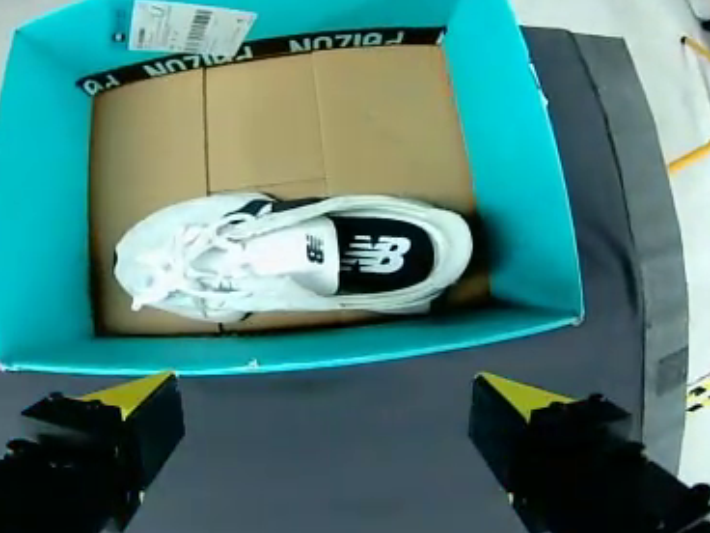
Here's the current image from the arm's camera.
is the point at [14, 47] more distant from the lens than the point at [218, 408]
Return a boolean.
False

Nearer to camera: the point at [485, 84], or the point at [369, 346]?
The point at [369, 346]

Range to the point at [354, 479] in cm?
36.2 centimetres

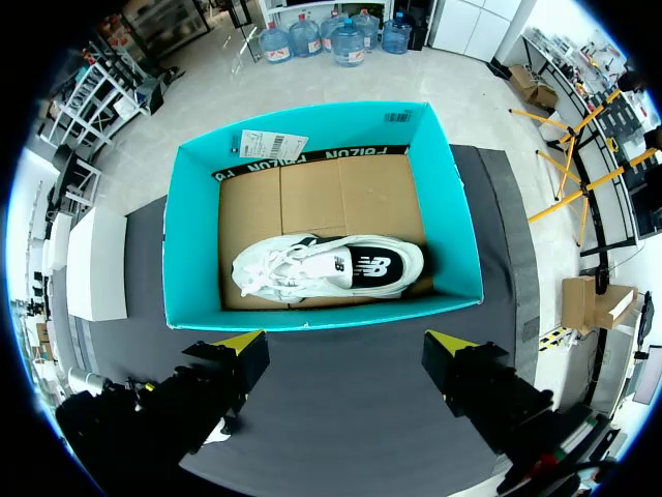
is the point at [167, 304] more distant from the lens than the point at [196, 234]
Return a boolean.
False

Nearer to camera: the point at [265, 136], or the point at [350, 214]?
The point at [265, 136]

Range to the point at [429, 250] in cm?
35.8 centimetres

